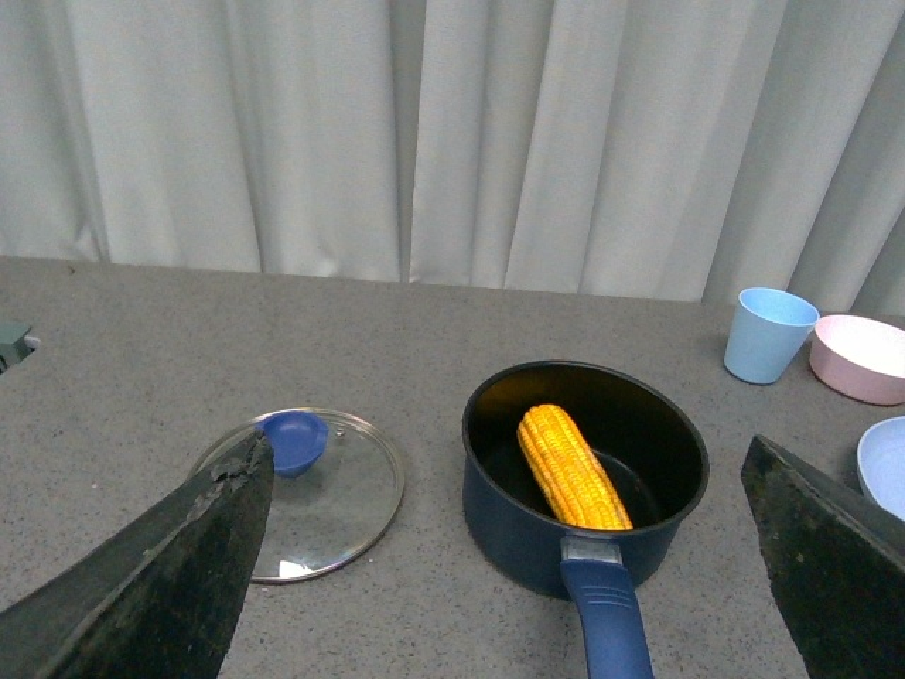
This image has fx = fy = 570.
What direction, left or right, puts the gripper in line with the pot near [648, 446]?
right
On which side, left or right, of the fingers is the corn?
right
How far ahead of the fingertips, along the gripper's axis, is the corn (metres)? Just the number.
0.200
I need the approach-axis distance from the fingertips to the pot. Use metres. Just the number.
0.267
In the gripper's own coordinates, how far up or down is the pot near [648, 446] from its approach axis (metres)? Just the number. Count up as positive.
-0.221
